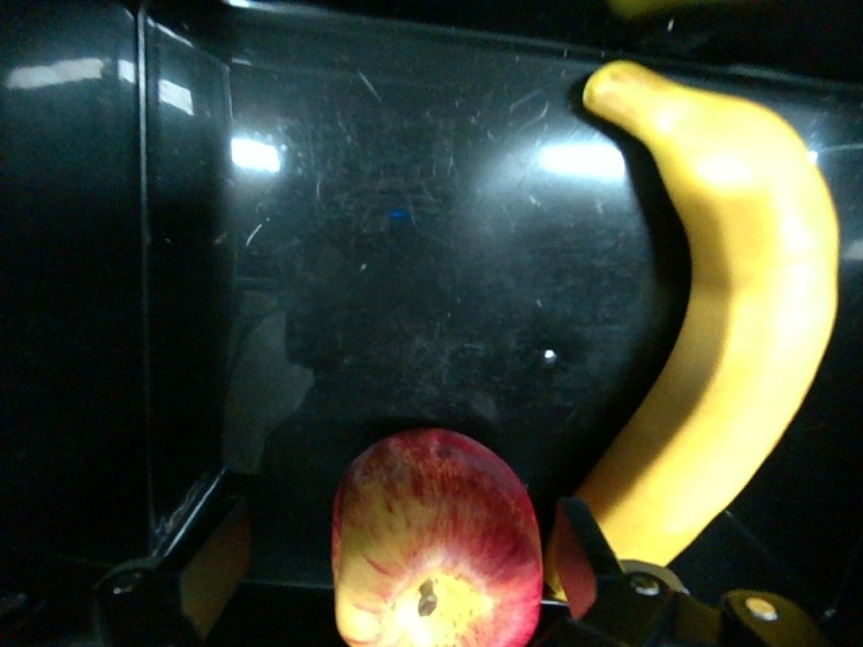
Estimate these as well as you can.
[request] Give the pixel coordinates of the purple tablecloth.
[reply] not in view
